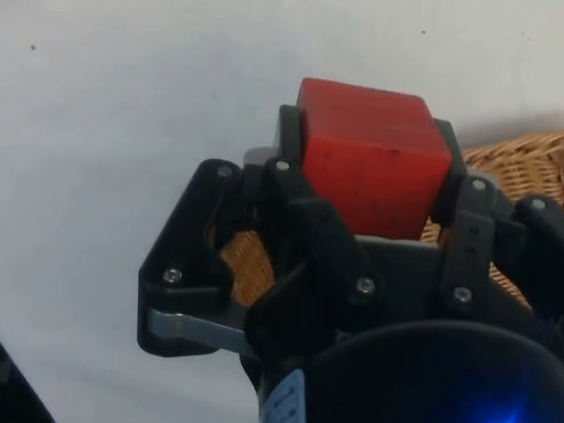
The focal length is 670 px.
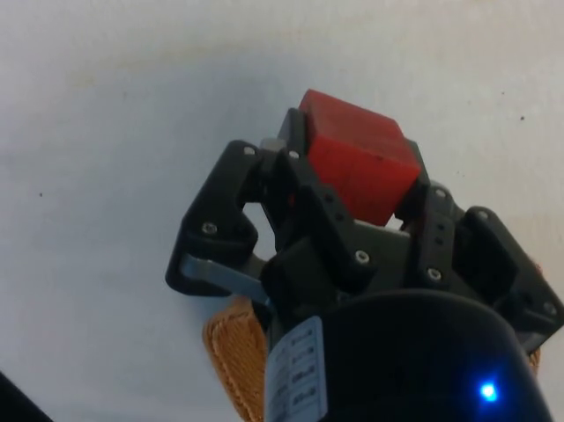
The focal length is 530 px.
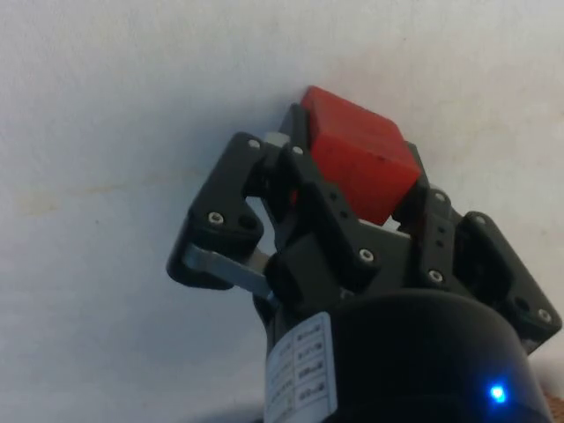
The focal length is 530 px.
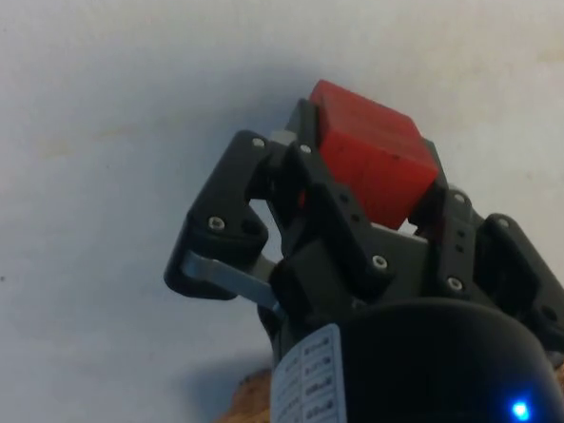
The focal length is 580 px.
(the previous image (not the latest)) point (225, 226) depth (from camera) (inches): 5.9
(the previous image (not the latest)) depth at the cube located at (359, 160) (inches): 8.1
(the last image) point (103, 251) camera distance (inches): 14.9
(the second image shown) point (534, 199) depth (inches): 18.2
